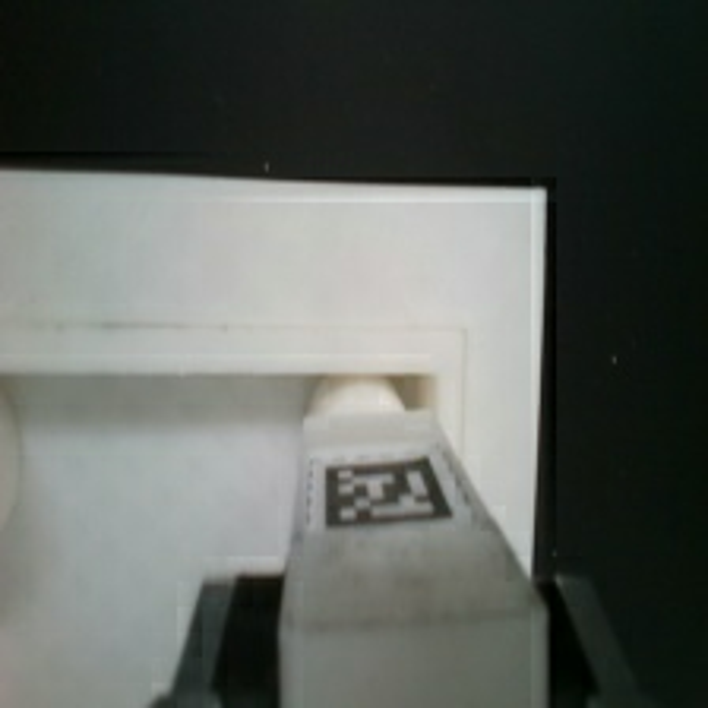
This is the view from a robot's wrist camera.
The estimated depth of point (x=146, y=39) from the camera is 5.6 inches.
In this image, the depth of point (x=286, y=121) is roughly 5.8 inches.
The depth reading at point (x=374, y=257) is 5.0 inches.
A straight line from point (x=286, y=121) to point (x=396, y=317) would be 2.0 inches long.
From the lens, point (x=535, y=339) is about 5.2 inches away.
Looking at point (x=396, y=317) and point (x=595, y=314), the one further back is point (x=595, y=314).
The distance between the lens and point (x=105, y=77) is 5.6 inches.
